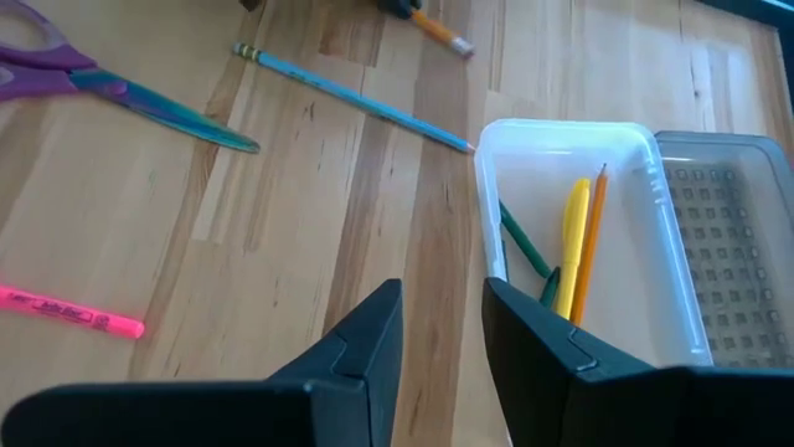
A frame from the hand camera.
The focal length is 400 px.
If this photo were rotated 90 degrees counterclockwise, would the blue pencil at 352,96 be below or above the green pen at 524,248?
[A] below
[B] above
[A]
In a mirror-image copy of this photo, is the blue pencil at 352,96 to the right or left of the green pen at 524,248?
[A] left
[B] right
[B]
